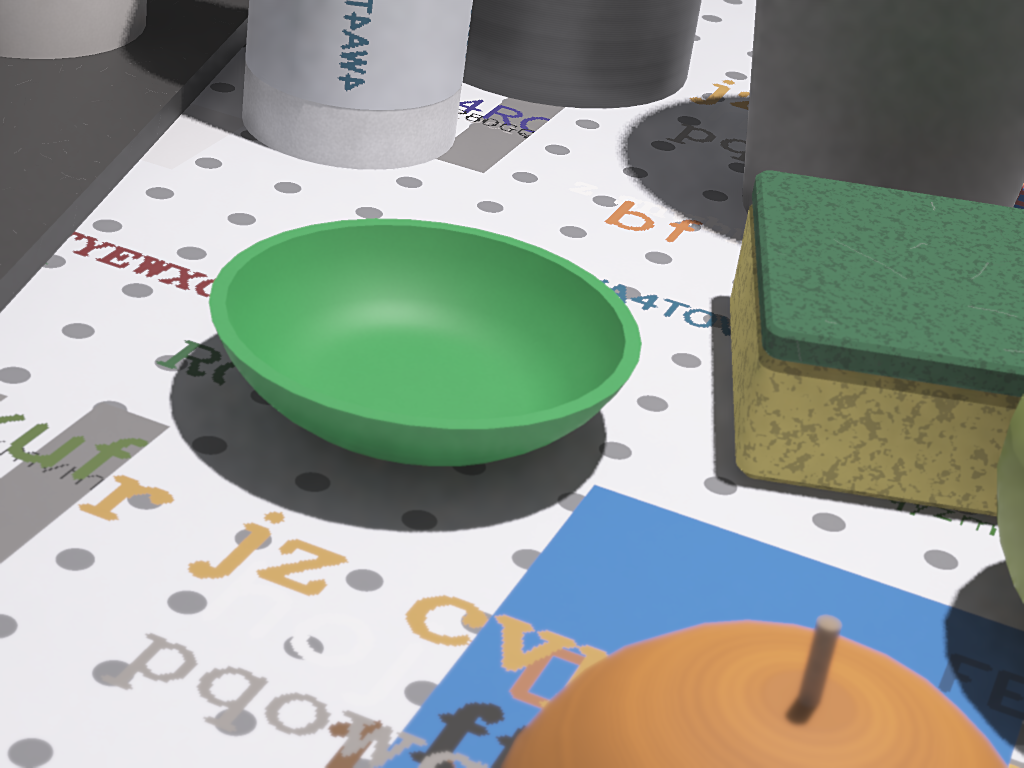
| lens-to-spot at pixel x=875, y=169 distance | 428 mm. |
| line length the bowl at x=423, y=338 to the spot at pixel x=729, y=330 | 69 mm. |
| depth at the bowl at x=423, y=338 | 381 mm. |
